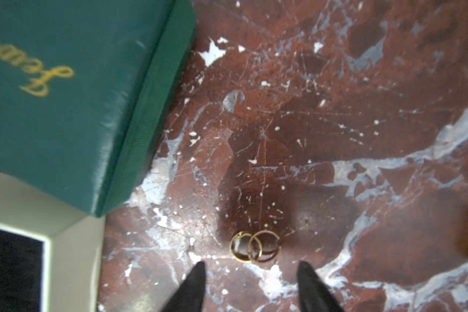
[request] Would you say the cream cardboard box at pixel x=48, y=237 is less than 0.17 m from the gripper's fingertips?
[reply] Yes.
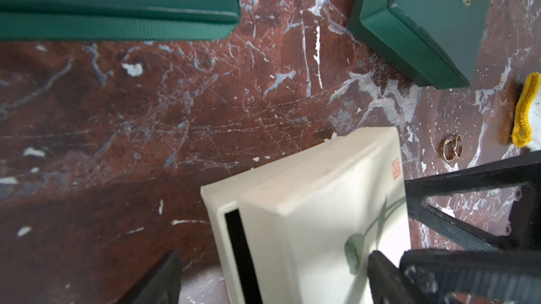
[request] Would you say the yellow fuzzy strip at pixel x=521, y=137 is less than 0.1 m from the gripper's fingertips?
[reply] No.
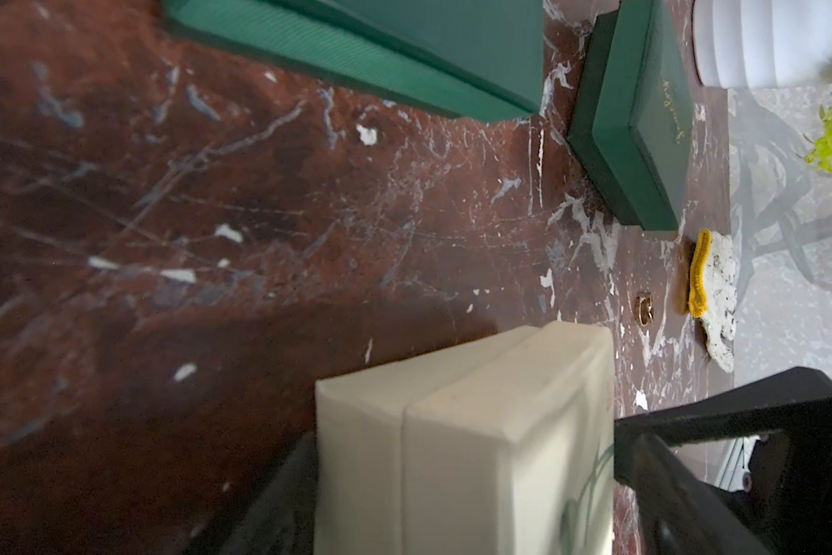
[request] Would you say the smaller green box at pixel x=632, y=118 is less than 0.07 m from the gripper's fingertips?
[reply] No.
